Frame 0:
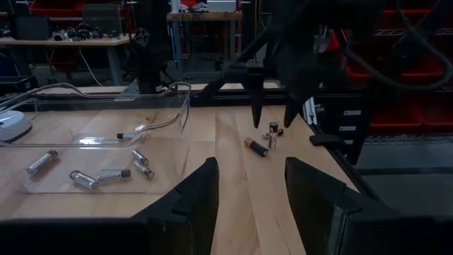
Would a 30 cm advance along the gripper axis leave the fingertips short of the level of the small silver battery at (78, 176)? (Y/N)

N

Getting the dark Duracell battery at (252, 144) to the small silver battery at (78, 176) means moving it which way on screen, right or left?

left

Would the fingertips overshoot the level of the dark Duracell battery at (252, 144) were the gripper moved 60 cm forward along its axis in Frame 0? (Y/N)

Y

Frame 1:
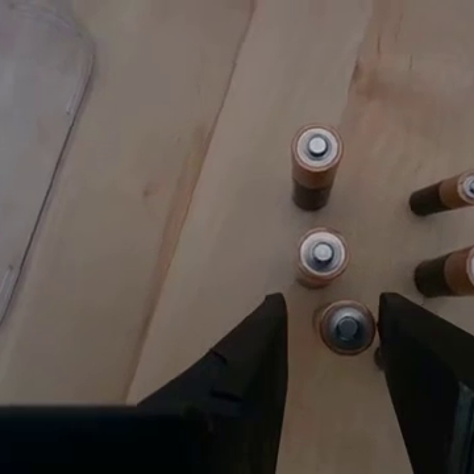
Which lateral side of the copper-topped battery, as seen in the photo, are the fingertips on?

left

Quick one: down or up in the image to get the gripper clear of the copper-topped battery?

down

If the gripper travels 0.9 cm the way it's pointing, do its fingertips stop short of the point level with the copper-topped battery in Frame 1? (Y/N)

Y

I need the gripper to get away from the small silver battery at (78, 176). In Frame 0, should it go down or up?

up

